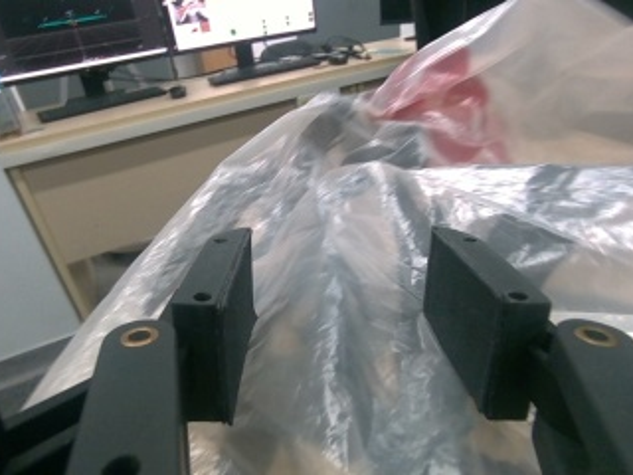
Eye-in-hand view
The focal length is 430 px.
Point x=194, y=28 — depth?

about 1.59 m

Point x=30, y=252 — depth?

about 1.27 m

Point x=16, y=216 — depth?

about 1.21 m

